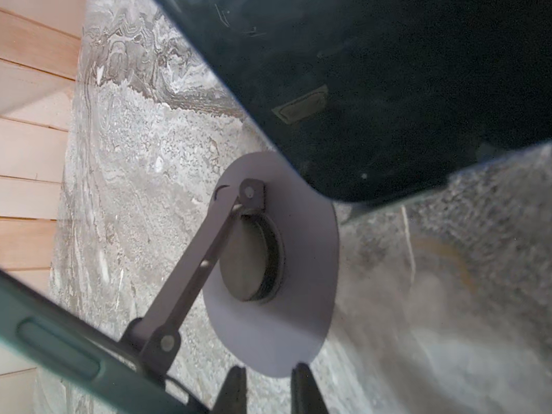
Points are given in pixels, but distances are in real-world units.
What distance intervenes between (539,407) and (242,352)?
0.103 metres

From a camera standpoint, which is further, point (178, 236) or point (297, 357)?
point (178, 236)

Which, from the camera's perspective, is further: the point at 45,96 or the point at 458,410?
the point at 45,96

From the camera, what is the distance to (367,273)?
110 millimetres

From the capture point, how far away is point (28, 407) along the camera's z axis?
0.508 metres

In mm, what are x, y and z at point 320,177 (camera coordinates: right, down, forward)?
(9, -6, 70)

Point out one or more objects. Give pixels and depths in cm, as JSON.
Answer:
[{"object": "disc", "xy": [279, 257], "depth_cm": 13.6}]

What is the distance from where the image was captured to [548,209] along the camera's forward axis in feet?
0.259

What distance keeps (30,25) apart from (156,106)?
0.345 meters

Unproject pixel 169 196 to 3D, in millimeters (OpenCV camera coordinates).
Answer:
(-65, -6, 209)

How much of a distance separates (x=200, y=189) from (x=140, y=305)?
0.094 metres

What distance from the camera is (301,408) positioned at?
3.03 inches

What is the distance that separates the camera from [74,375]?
0.079 meters

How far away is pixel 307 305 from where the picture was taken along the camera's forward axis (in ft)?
0.417

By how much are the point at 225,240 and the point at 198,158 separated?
2.82 inches

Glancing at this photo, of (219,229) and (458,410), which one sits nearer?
(458,410)

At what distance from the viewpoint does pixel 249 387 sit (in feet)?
0.481

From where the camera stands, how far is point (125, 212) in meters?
0.259
